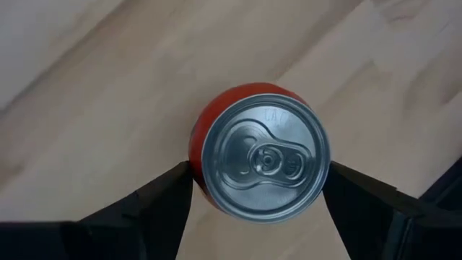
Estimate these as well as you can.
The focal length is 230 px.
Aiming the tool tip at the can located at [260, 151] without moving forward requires 1 mm to the right and 16 mm up.
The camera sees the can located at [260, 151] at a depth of 95 mm.
